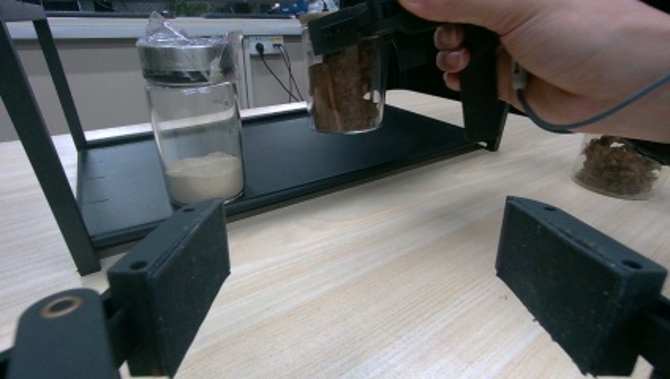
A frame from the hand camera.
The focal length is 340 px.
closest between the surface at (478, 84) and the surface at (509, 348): the surface at (509, 348)
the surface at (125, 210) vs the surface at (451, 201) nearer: the surface at (125, 210)
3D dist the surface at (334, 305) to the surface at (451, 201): 14.9 centimetres
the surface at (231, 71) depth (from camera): 22.1 centimetres
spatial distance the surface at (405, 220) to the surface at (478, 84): 10.6 centimetres
